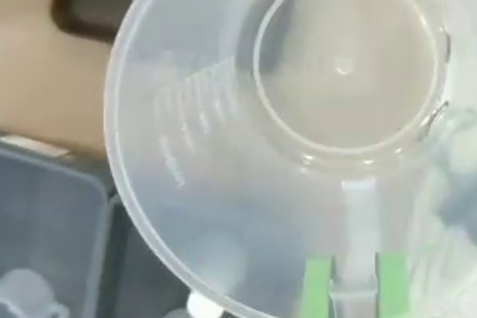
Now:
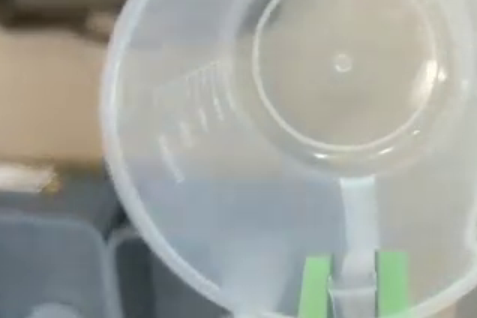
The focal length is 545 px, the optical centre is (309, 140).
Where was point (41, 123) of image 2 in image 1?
[67, 113]
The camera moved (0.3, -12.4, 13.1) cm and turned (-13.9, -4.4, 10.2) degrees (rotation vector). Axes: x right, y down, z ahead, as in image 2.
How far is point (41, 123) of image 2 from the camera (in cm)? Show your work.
Same point in image 1: (67, 113)
Lens distortion: too large to triangulate
Depth by eye ≈ 51.9 cm
